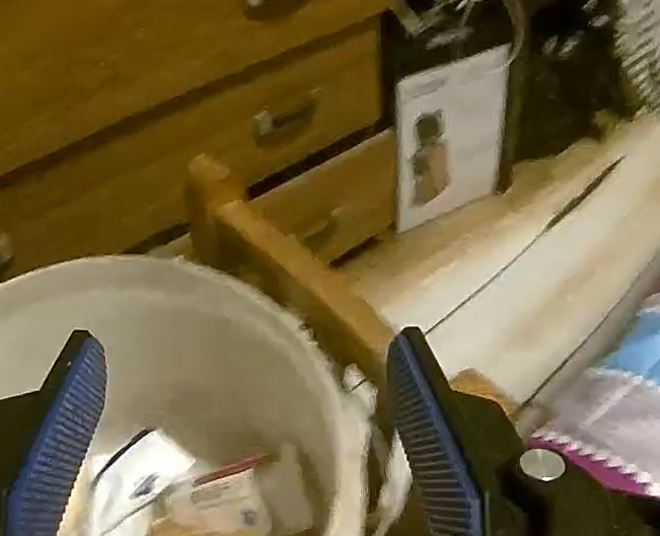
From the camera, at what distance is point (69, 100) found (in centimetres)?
58.8

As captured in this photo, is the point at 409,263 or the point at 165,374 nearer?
the point at 165,374

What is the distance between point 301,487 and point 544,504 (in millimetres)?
287

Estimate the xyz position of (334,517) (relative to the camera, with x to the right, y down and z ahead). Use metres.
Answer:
(0.004, 0.096, 0.227)

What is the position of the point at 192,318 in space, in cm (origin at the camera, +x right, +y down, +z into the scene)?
(-7.6, 2.9, 34.3)

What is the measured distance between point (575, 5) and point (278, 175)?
0.65 meters

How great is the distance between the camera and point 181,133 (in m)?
0.72

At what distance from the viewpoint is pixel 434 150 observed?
1022 millimetres

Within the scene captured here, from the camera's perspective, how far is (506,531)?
0.249 ft

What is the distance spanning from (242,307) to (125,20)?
0.41 metres

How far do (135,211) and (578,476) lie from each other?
2.366 ft

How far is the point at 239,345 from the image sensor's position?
335 millimetres

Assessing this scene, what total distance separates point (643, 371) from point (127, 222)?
61.4 centimetres

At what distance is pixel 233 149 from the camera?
787 millimetres

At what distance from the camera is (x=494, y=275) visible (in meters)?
1.04

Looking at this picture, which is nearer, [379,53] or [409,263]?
[379,53]

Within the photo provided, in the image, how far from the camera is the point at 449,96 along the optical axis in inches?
37.99

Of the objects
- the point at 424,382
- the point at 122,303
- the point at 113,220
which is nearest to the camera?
the point at 424,382

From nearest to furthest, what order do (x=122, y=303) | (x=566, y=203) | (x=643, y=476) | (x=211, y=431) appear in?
(x=643, y=476)
(x=122, y=303)
(x=211, y=431)
(x=566, y=203)

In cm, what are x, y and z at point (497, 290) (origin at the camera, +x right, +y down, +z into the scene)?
(28.0, 4.2, 102.2)

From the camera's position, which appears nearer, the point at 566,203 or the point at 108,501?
the point at 108,501

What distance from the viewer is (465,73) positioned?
3.111 ft

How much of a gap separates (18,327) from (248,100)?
0.50m
